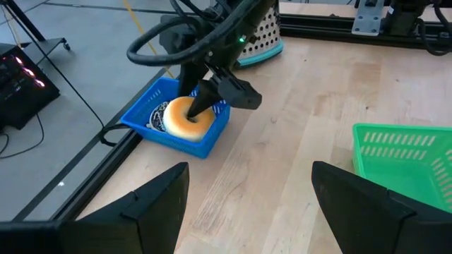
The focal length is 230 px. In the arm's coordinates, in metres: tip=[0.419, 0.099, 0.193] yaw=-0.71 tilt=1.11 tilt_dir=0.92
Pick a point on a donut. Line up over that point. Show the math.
Donut: at (187, 129)
Going straight down, the gripper lands: below the picture
Error right in the picture ≈ -0.086 m
Error up in the picture ≈ 0.161 m
Picture right, in the arm's axes = (cos(yaw), sin(yaw)) = (cos(-0.71), sin(-0.71)) = (0.758, -0.652)
Picture up, in the arm's axes = (-sin(yaw), cos(yaw)) = (0.652, 0.758)
Move = error right * picture right + error up * picture up = -0.086 * (0.758, -0.652) + 0.161 * (0.652, 0.758) = (0.040, 0.178) m
Goal = tip + move = (0.419, 0.099) + (0.040, 0.178) = (0.459, 0.277) m
Distance to move = sqrt(0.040^2 + 0.178^2) = 0.182 m
Lined up before moving (within 0.02 m)? 0.182 >= 0.02, so no
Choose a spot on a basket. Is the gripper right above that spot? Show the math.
Basket: at (160, 92)
Going straight down, the gripper lands: below the picture
Error right in the picture ≈ -0.154 m
Error up in the picture ≈ 0.274 m
Picture right, in the arm's axes = (cos(yaw), sin(yaw)) = (cos(-0.71), sin(-0.71)) = (0.758, -0.652)
Picture up, in the arm's axes = (-sin(yaw), cos(yaw)) = (0.652, 0.758)
Move = error right * picture right + error up * picture up = -0.154 * (0.758, -0.652) + 0.274 * (0.652, 0.758) = (0.062, 0.308) m
Goal = tip + move = (0.419, 0.099) + (0.062, 0.308) = (0.481, 0.407) m
Distance to move = sqrt(0.062^2 + 0.308^2) = 0.314 m
Lined up (within 0.02 m)? 0.314 >= 0.02, so no
